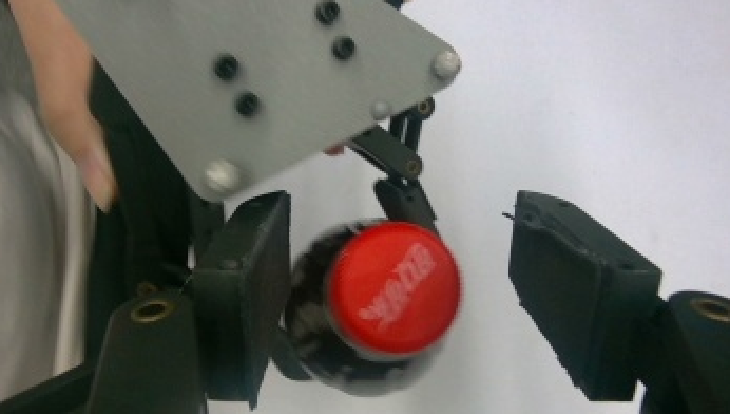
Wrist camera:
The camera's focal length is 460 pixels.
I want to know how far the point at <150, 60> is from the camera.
About 0.077 m
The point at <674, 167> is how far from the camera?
About 0.331 m
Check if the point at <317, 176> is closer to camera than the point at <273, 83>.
No
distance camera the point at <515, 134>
About 0.329 m
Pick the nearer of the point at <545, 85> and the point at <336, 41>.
The point at <336, 41>
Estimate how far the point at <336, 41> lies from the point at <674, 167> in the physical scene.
About 0.335 m
